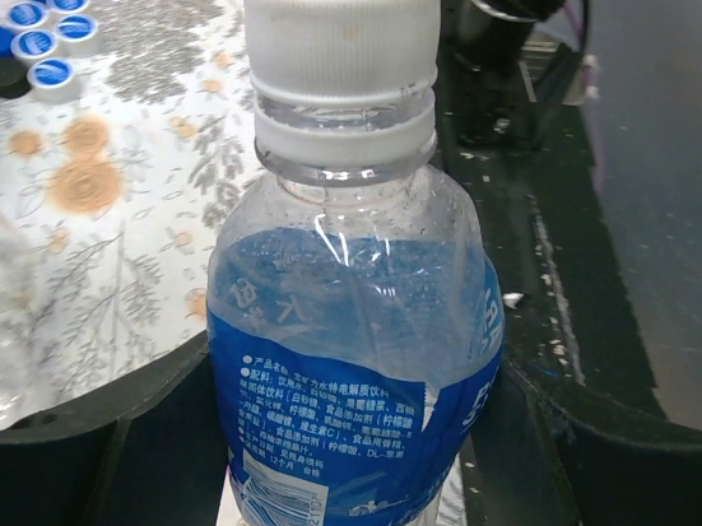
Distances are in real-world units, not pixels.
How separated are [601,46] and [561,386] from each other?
0.487 meters

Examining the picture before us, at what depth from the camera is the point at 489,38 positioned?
39.1 centimetres

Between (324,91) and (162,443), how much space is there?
0.217 feet

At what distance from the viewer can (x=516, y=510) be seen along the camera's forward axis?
3.71 inches

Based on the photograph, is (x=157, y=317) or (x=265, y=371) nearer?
(x=265, y=371)

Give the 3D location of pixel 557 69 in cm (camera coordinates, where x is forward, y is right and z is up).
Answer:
(44.8, 18.6, 17.5)

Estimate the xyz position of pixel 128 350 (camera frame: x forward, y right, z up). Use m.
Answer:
(0.292, -0.130, -0.051)

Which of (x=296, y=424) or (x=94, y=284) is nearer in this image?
(x=296, y=424)

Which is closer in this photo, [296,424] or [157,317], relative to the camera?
[296,424]

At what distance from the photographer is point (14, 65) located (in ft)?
1.172

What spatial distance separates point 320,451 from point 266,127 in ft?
0.207

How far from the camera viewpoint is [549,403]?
8.4cm

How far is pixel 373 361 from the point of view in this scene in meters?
0.091

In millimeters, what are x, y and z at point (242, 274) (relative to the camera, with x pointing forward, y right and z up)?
(95, -20, -2)

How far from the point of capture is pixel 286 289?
0.091 metres

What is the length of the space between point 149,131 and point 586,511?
368 millimetres

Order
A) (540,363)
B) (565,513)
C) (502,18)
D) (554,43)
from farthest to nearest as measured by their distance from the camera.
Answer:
1. (554,43)
2. (502,18)
3. (540,363)
4. (565,513)

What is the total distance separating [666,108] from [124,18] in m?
0.475

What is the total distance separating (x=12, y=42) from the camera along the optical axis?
365 mm

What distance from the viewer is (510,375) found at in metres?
0.099

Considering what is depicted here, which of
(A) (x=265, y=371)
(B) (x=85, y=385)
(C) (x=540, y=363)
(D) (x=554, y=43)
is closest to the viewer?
(A) (x=265, y=371)

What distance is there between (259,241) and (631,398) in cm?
31.6

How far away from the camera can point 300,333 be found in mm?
93
